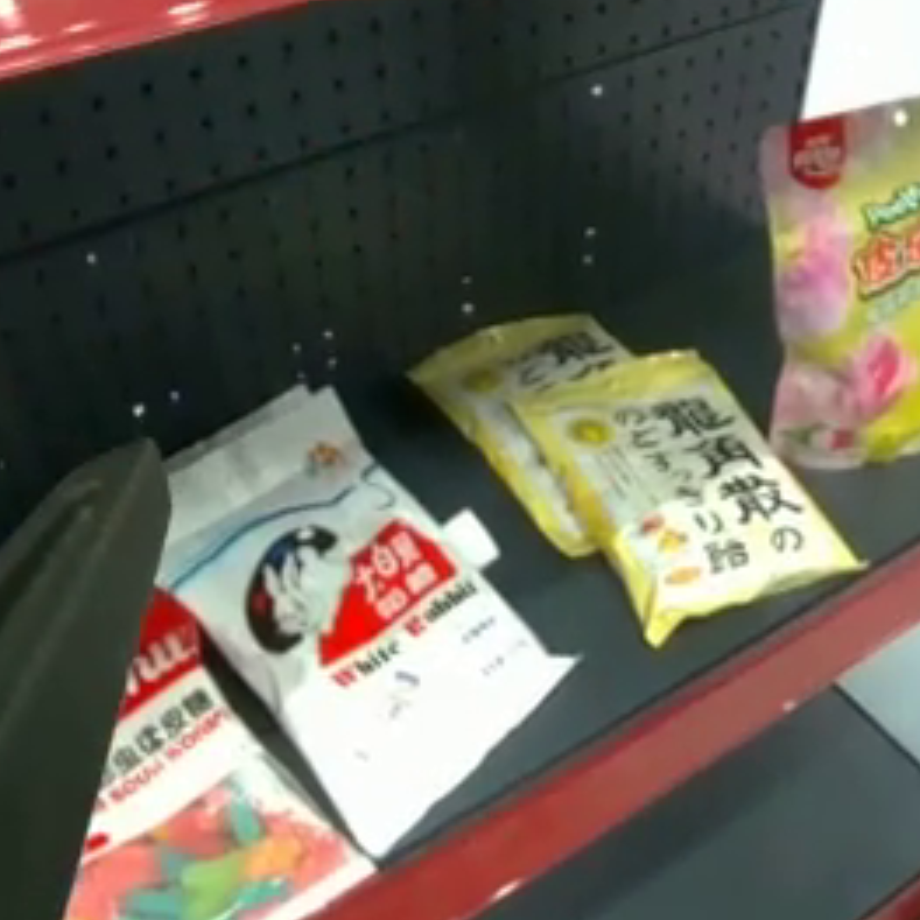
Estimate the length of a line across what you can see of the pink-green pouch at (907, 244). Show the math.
Physical size ≈ 19.4 cm
Endpoints: (902, 99), (916, 452)
Size in pixels = √((916 − 902)² + (452 − 99)²) = 353 px
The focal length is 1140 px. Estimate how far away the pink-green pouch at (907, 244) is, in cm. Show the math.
Distance from the camera = focal length × physical size / size in pixels = 1140 × 19.4 / 353 = 62.7 cm
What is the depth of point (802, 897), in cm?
83.8
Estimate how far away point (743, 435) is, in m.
0.640
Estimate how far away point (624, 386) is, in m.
0.666
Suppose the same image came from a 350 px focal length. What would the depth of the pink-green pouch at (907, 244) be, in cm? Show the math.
Distance from the camera = focal length × physical size / size in pixels = 350 × 19.4 / 353 = 19.2 cm
